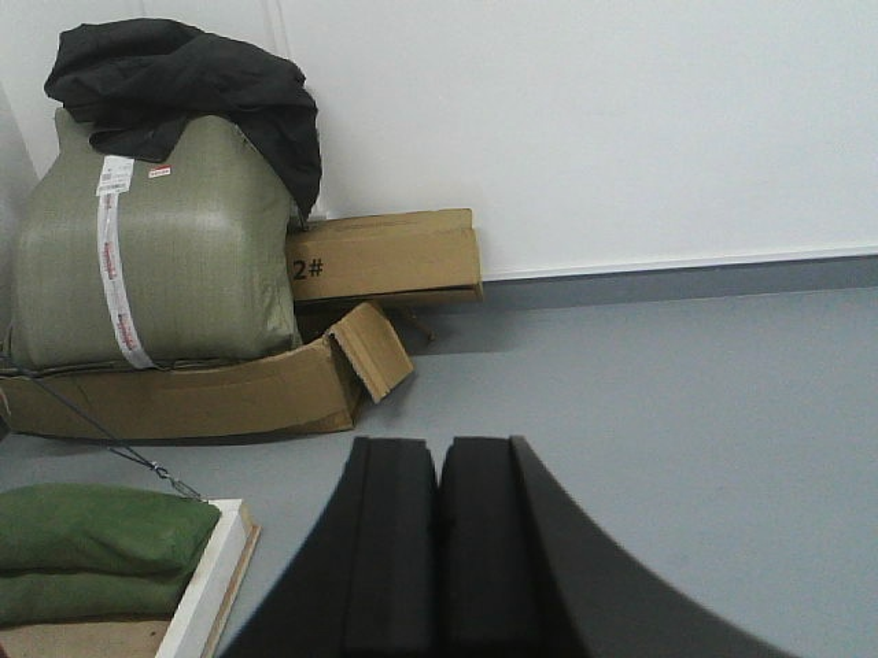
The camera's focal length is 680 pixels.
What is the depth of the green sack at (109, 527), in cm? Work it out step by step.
Physical span ≈ 15.4 cm
Edges: (109, 487), (109, 572)
Apparent span = 572 - 487 = 85 px
Depth = focal length * physical span / apparent span = 680 * 15.4 / 85 = 123.2 cm
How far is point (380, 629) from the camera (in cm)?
8.0
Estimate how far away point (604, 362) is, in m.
1.775
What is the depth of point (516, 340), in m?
1.923
